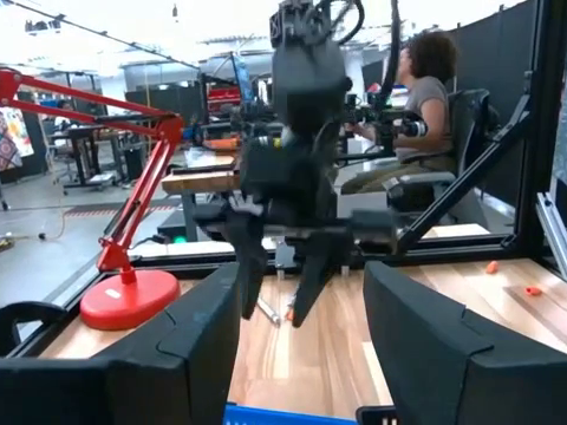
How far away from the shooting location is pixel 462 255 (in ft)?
2.127

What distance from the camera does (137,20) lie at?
4.704 meters

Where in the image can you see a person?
(428,82)

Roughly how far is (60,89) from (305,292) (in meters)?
0.408

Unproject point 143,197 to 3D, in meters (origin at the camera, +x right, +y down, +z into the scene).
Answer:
(-0.221, -0.023, 0.595)

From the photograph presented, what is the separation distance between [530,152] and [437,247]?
204 millimetres

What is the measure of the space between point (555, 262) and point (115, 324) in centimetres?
67.8

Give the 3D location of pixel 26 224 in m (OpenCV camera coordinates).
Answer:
(-2.953, 0.143, 4.262)

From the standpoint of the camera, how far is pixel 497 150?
59.7 cm

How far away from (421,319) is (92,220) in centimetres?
473.0

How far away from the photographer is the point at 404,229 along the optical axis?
25.58 inches

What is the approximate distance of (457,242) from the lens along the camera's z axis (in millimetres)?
685

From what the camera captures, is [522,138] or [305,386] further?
[522,138]

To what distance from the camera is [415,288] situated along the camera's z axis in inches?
3.44

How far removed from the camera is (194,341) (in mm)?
62

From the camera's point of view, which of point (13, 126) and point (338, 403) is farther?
point (13, 126)

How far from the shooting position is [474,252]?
25.48 inches

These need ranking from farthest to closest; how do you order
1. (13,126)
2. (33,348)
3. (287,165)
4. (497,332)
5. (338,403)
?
(13,126) → (33,348) → (338,403) → (287,165) → (497,332)
